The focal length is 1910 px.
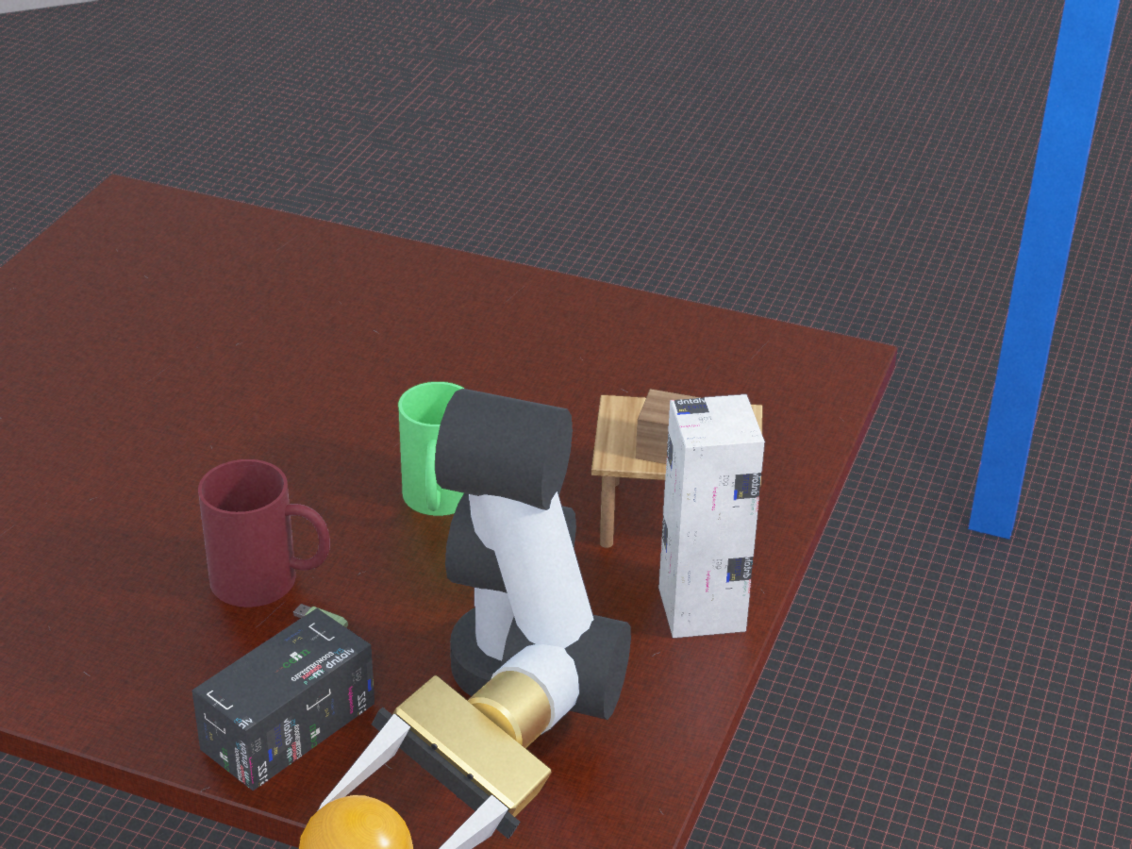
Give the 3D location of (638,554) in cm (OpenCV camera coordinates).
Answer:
(6.6, 11.8, 173.9)

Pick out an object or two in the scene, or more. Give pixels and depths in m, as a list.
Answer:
- mug (253,538): 1.629 m

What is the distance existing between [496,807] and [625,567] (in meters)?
0.408

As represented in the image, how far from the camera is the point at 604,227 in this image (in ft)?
11.990

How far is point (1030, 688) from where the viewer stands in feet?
8.754

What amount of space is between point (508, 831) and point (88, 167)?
2.729 metres

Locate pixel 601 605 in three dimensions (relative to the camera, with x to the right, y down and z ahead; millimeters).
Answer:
(31, 159, 1683)

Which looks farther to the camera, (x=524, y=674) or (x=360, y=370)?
(x=360, y=370)

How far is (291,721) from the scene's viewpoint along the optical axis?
1.502 metres

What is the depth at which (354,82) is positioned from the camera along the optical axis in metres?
4.129

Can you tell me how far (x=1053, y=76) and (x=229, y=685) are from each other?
148.5 cm

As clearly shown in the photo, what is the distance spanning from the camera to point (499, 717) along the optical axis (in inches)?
55.80

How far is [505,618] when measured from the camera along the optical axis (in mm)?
1546

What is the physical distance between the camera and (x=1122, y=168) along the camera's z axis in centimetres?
387.5

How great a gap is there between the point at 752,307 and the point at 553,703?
2059mm

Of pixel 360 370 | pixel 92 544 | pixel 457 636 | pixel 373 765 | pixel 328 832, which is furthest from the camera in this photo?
pixel 360 370

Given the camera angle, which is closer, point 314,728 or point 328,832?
point 328,832

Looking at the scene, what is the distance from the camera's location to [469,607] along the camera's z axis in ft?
5.503
